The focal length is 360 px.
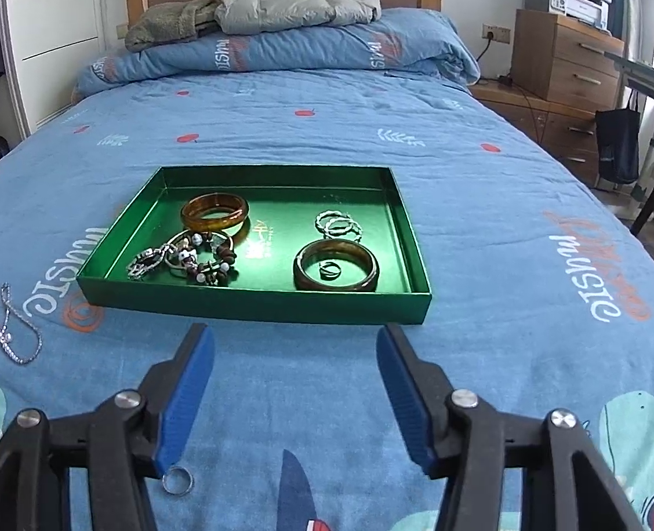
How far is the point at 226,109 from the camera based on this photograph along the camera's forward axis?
723 mm

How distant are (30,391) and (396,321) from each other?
0.307 metres

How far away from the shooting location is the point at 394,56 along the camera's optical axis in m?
1.077

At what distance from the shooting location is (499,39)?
1.422 m

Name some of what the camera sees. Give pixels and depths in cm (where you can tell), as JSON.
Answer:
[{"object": "silver ring", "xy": [178, 480]}, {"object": "darker bangle", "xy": [362, 277]}, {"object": "green tray", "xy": [255, 304], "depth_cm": 26.4}, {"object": "amber bangle", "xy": [215, 211]}]

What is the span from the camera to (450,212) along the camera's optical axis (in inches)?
16.22

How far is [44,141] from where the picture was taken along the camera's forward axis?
25.70 inches

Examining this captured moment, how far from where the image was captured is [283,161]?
0.514 m

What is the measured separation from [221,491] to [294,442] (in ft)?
0.182

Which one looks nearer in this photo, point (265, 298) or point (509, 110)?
point (265, 298)

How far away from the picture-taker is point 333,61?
1078 mm

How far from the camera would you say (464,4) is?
1315mm

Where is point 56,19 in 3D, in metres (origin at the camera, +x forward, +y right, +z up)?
(0.959, -1.209, 1.094)

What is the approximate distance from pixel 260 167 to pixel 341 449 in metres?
0.334

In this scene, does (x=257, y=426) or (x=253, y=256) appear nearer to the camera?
(x=257, y=426)

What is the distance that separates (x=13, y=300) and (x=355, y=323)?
0.347 m

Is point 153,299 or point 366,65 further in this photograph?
point 366,65

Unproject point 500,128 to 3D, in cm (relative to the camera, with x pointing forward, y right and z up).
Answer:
(71.3, 41.1, 30.5)
